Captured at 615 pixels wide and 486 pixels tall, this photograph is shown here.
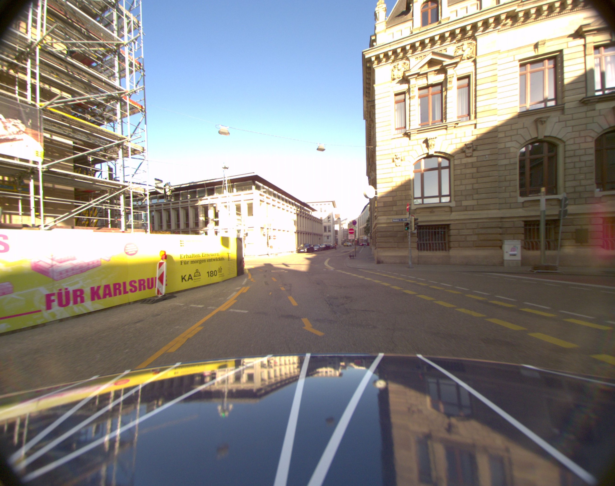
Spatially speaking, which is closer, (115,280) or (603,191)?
(115,280)

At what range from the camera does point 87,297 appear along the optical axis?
206 inches

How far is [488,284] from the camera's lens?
26.9 ft

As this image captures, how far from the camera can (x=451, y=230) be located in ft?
46.2

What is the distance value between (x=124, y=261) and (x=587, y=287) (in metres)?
15.2

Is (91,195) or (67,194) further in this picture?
(91,195)

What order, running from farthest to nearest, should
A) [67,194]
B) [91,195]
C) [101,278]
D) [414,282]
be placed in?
[91,195]
[67,194]
[414,282]
[101,278]

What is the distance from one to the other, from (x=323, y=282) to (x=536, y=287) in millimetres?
7598

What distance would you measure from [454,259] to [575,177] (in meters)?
7.51

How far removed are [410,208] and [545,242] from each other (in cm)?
692

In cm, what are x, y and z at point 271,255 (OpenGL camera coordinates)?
(-511, -141, -2983)

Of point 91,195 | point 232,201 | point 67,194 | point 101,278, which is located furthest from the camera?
point 232,201

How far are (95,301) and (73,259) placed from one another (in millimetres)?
1118

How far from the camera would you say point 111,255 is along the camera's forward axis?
5.74 metres

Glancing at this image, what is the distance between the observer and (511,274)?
429 inches

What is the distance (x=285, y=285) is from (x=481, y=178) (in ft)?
45.7

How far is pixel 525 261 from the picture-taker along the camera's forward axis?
12918 mm

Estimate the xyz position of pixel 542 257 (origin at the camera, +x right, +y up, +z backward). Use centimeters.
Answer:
(1242, -63, -1149)

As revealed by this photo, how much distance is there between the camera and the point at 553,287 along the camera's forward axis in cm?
770

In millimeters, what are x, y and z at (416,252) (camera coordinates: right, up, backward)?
(7399, -497, -14880)

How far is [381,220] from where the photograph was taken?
1553 cm

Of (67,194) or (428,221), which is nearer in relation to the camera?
(67,194)

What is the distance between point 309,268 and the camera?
45.8 ft
